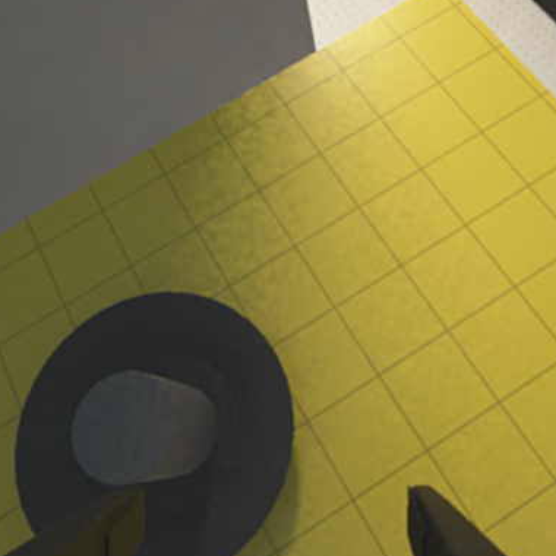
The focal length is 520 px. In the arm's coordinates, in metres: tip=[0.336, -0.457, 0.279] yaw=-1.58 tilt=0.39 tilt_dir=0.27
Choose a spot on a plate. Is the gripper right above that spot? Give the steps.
Plate: at (193, 501)
Where the gripper would land: (351, 466)
Error right in the picture ≈ -0.095 m
Error up in the picture ≈ -0.020 m
Picture right, in the arm's axes = (cos(yaw), sin(yaw)) = (cos(-1.58), sin(-1.58)) = (-0.009, -1.000)
Picture up, in the arm's axes = (-sin(yaw), cos(yaw)) = (1.000, -0.009)
Move = error right * picture right + error up * picture up = -0.095 * (-0.009, -1.000) + (-0.020) * (1.000, -0.009) = (-0.019, 0.095) m
Target = tip + move = (0.336, -0.457) + (-0.019, 0.095) = (0.317, -0.362) m
Distance to move = sqrt((-0.019)^2 + 0.095^2) = 0.097 m
Lined up (within 0.02 m)? 0.097 >= 0.02, so no
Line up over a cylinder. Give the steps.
Cylinder: at (142, 429)
Where the gripper would land: (351, 466)
Error right in the picture ≈ -0.101 m
Error up in the picture ≈ 0.020 m
Picture right, in the arm's axes = (cos(yaw), sin(yaw)) = (cos(-1.58), sin(-1.58)) = (-0.009, -1.000)
Picture up, in the arm's axes = (-sin(yaw), cos(yaw)) = (1.000, -0.009)
Move = error right * picture right + error up * picture up = -0.101 * (-0.009, -1.000) + 0.020 * (1.000, -0.009) = (0.021, 0.101) m
Target = tip + move = (0.336, -0.457) + (0.021, 0.101) = (0.357, -0.356) m
Distance to move = sqrt(0.021^2 + 0.101^2) = 0.103 m
Lined up before moving (within 0.02 m)? 0.103 >= 0.02, so no
